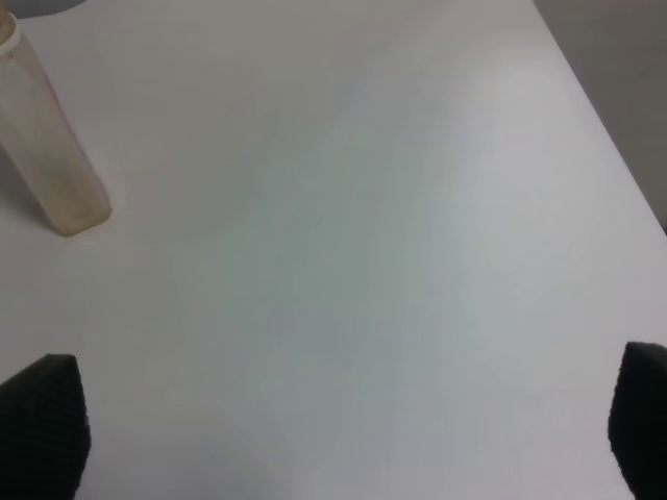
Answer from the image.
How far should the hand move laterally to line up with the bottle at 48,146? Round it.
Answer: Left by 0.20 meters
Can you tell how far the bottle at 48,146 is from the camera? Round it.
Answer: About 0.45 meters
